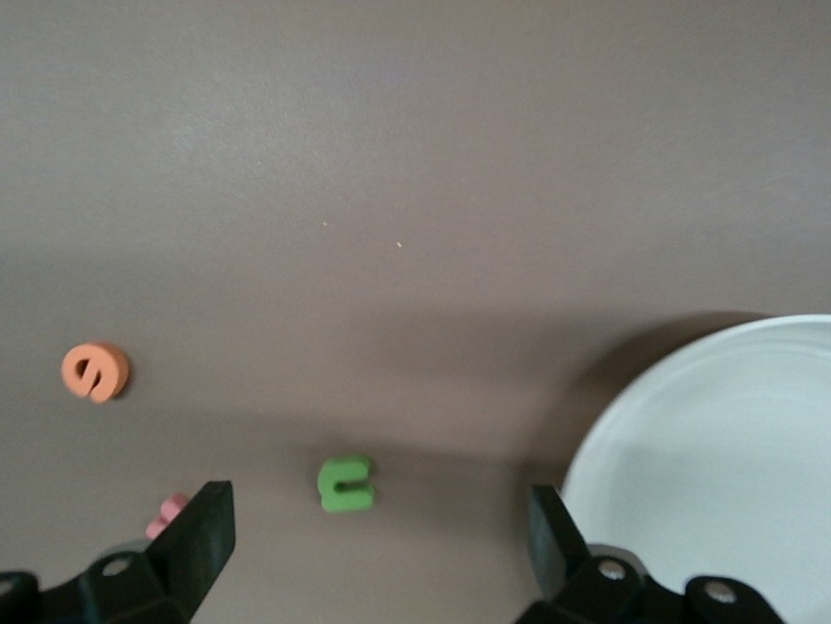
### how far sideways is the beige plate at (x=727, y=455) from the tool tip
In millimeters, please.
Estimate: 152 mm to the right.

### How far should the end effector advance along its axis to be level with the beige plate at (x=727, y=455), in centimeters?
Approximately 6.0 cm.

